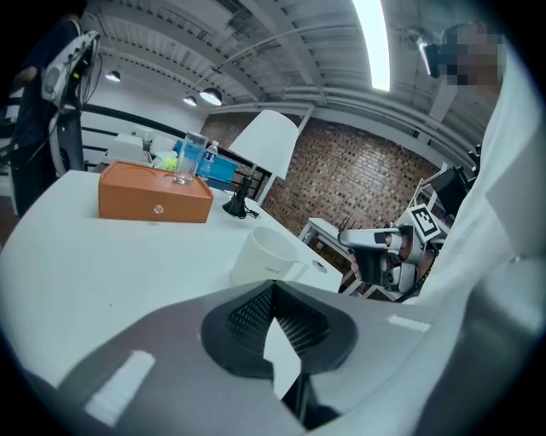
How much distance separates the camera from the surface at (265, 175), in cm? 261.9 centimeters.
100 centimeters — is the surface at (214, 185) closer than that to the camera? Yes.
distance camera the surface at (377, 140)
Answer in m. 1.534 meters.
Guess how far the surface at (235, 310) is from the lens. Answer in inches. 2.5 inches.
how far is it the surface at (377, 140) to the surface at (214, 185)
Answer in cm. 237.3 centimeters.
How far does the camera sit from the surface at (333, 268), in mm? 464 millimeters.
